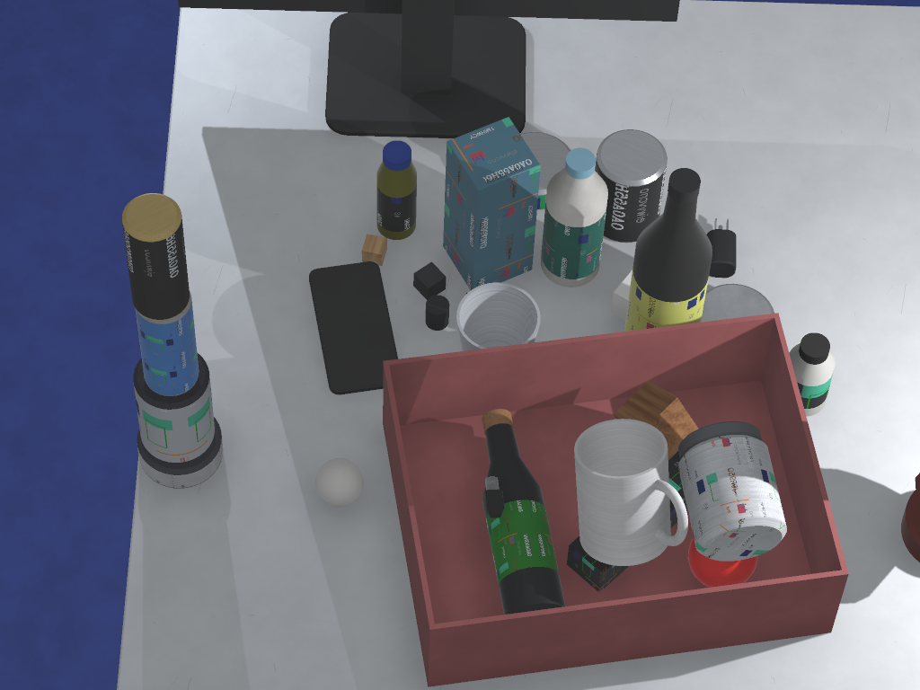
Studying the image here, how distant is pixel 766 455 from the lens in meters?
2.665

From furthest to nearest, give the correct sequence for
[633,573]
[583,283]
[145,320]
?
[583,283] → [633,573] → [145,320]

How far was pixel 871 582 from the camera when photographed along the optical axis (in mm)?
2754

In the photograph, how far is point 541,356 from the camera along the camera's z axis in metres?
2.770

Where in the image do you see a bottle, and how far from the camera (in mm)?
(519, 526), 2707 mm

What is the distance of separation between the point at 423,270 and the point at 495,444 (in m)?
0.237

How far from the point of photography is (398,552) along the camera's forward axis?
2.759 m

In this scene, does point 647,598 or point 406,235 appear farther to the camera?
point 406,235

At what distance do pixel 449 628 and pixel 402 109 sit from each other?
2.309ft

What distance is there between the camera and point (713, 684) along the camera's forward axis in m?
2.689

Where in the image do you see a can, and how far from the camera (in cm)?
[175,418], 269.3 cm

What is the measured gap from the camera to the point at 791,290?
2944 mm

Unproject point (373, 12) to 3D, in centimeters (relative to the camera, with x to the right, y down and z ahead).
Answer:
(-9.3, -35.8, 298.9)

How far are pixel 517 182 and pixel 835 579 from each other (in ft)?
1.693

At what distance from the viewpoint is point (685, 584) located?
2744 mm

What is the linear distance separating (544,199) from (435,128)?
0.156 metres

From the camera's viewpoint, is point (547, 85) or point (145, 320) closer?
point (145, 320)

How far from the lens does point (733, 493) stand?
262.2 centimetres

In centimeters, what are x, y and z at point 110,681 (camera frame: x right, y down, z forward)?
(-45.2, 43.4, 358.5)
